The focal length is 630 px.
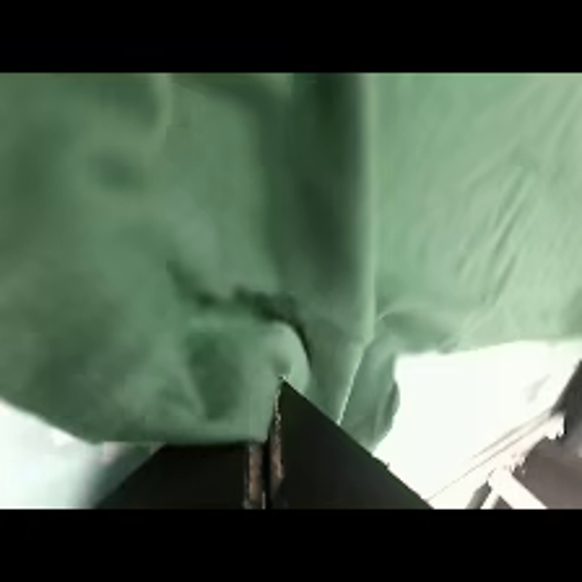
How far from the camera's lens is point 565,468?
2.011 feet

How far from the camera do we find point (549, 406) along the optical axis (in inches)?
24.95

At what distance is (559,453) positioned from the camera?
630 millimetres

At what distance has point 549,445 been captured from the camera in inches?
25.35

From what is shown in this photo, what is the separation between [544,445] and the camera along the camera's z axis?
2.118 ft

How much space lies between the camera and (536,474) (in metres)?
0.62

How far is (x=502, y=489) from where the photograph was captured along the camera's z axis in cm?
59.9

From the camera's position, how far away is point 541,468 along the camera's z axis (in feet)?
2.04
